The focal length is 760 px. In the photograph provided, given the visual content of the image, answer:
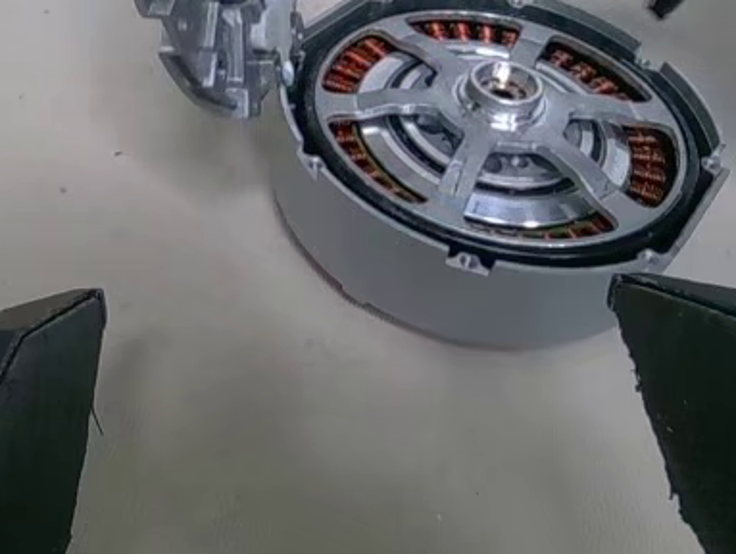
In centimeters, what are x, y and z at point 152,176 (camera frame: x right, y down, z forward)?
(-4.2, -2.0, 14.2)

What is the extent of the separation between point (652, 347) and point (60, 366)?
0.234 feet

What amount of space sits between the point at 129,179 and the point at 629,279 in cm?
8.9

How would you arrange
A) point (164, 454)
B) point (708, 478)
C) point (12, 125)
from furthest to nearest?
point (12, 125) → point (164, 454) → point (708, 478)

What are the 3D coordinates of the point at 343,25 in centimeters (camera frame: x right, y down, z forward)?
(-0.5, -5.1, 15.1)

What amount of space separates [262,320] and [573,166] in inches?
2.41

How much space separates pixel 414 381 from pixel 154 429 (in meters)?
0.043

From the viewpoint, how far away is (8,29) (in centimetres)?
15.6

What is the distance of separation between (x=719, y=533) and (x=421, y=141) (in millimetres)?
77

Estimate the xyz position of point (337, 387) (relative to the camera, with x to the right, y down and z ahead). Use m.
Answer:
(-0.005, 0.018, 0.126)

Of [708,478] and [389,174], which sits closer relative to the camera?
[708,478]

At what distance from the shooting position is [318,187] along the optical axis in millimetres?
125

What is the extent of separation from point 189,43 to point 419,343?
6.7 centimetres

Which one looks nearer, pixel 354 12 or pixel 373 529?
pixel 373 529

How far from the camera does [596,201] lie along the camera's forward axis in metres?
0.134

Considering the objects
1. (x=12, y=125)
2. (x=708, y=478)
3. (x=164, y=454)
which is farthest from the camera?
(x=12, y=125)

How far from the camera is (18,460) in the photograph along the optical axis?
70 mm

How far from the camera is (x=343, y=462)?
0.118 metres

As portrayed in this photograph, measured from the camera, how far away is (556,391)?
0.135m

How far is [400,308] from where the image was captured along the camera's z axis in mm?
131

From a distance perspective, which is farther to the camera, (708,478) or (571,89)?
(571,89)

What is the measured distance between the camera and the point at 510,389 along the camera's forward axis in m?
0.133

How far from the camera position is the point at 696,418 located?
0.291ft
